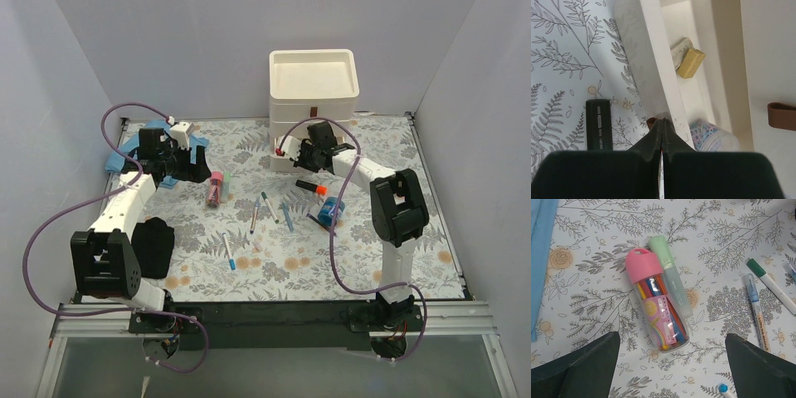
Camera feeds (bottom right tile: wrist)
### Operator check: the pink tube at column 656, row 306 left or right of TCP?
I'm going with left.

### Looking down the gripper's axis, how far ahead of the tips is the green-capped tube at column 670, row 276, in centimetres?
Close to 14.1 centimetres.

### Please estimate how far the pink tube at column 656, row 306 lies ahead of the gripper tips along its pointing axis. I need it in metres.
0.090 metres along the approach axis.

